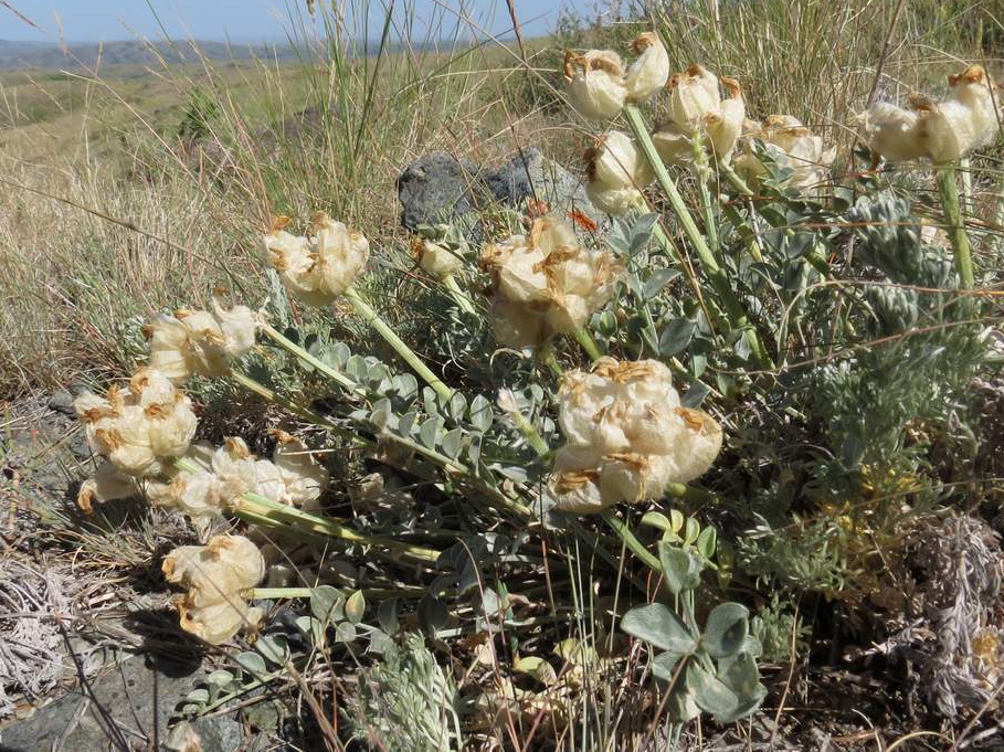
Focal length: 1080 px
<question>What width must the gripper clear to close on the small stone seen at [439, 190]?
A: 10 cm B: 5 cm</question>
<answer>B</answer>
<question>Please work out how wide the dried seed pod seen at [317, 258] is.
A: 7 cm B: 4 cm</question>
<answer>B</answer>
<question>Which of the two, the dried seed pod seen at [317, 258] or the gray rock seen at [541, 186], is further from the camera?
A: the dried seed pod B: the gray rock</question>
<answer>B</answer>
